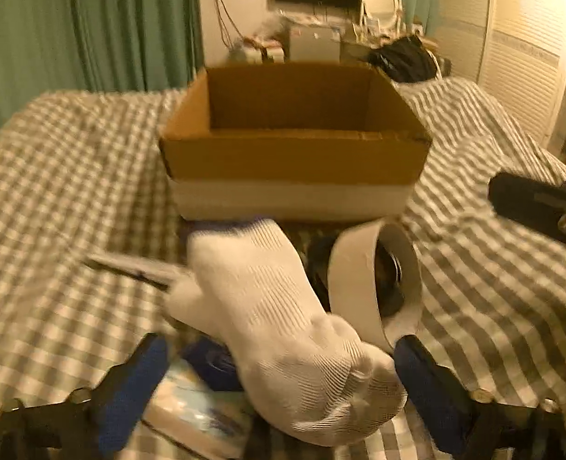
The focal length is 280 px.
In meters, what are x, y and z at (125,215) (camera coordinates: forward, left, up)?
(0.265, 0.165, 0.019)

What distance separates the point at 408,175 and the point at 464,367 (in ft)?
0.506

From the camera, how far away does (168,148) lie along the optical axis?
0.630 ft

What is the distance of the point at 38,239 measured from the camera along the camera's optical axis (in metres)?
0.184

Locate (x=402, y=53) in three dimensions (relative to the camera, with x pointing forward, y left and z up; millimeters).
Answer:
(1175, -613, 930)

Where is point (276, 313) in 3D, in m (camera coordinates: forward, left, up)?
(0.108, 0.003, -0.033)

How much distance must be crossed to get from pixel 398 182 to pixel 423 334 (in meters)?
0.123

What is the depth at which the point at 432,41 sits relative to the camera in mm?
1819

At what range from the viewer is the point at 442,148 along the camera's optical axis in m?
0.354

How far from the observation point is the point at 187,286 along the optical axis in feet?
0.634

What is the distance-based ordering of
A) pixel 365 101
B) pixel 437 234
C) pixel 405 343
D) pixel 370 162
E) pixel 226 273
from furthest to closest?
1. pixel 365 101
2. pixel 437 234
3. pixel 370 162
4. pixel 226 273
5. pixel 405 343

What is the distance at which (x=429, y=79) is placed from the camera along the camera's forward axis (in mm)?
1192

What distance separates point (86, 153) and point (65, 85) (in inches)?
63.06

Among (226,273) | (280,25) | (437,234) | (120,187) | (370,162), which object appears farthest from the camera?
(280,25)

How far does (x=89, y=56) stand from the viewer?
1407mm

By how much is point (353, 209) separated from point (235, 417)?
0.187 m

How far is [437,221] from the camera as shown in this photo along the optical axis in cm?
25.4

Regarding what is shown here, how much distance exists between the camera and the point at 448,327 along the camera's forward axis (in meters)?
0.155

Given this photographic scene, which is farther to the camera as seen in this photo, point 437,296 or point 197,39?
point 197,39

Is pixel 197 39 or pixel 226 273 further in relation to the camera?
pixel 197 39

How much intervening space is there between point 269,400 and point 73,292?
6.19 inches

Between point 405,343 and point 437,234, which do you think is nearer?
point 405,343

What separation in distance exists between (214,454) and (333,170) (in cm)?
20.1
